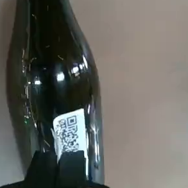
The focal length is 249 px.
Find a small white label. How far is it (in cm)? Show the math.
Position in the image: (69, 133)
Edge pixels: (53, 135), (85, 132)
Apparent size = √((85 − 53)² + (135 − 132)²) = 32 px
Actual size ≈ 2.7 cm
Distance from the camera = focal length × actual size / apparent size = 249 × 2.7 / 32 = 21.0 cm
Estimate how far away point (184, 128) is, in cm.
38.5
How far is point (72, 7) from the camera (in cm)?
24.7
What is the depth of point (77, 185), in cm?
9.9
